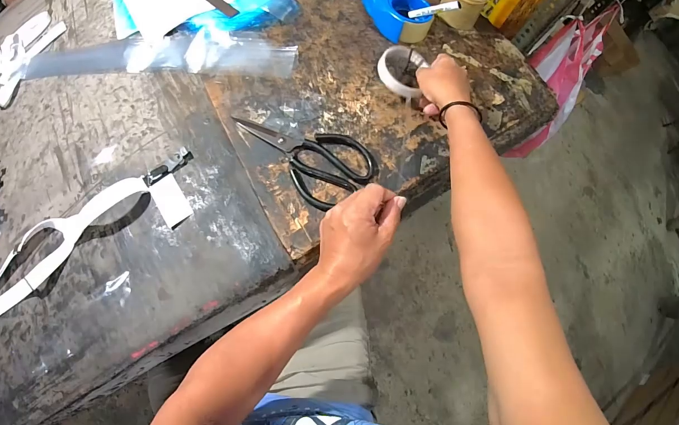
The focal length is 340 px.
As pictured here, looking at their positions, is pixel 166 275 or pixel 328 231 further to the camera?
pixel 166 275

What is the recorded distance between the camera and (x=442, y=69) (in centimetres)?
43.7

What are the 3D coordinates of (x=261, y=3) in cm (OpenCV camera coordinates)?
(-14.0, -39.3, 54.2)

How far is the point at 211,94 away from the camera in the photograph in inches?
19.84

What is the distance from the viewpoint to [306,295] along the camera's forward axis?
0.34 meters

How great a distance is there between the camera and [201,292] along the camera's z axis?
1.361 feet

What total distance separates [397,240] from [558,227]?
80.1 cm

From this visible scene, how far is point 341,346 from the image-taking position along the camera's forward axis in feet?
1.75

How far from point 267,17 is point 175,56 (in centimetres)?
17.9

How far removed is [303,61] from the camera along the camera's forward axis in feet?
1.75

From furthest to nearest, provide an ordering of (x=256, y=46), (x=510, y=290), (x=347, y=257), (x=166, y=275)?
(x=256, y=46)
(x=166, y=275)
(x=347, y=257)
(x=510, y=290)

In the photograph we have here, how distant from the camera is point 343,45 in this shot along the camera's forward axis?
0.55m

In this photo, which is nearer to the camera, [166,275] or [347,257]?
[347,257]

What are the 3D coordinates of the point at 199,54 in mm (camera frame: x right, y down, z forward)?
(-241, -285, 526)

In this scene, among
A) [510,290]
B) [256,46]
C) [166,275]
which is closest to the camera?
[510,290]

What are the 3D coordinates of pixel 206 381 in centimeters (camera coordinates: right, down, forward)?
(-12.4, 15.5, 27.4)

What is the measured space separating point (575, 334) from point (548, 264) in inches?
14.86

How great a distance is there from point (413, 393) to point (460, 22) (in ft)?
3.86

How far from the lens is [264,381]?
313mm

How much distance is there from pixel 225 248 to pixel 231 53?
335mm

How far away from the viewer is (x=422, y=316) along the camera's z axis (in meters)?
1.22

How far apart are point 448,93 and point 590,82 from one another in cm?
188.5

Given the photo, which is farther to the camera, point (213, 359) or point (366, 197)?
point (366, 197)
